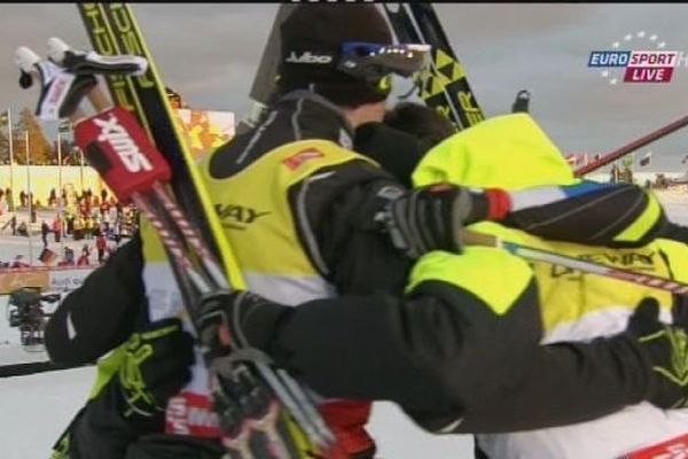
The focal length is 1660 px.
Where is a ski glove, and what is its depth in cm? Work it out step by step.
Location: (438, 217)
Endpoints: (384, 230), (508, 200)
Size in the image = sqrt((508 - 384)^2 + (230 - 200)^2) = 128 px
Actual size ≈ 23.0 cm
Distance = focal length * actual size / size in the image = 1660 * 23.0 / 128 = 298.3 cm
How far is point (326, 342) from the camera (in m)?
2.946
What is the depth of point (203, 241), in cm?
335.4
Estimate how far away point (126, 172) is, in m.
3.435
